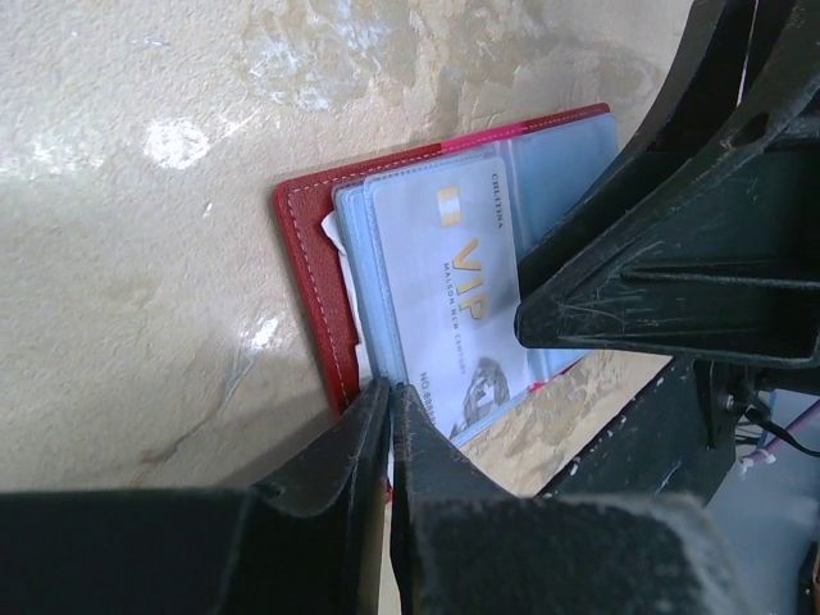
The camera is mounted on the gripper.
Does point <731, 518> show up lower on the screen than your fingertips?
Yes.
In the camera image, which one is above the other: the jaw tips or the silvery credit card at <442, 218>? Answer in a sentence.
In the camera image, the silvery credit card at <442, 218> is above the jaw tips.
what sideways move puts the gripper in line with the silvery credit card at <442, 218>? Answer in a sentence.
The sideways correction needed to align the end effector with the silvery credit card at <442, 218> is 1.6 centimeters to the right.
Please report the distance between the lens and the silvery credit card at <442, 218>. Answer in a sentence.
The camera's distance to the silvery credit card at <442, 218> comes out to 15.2 centimeters.
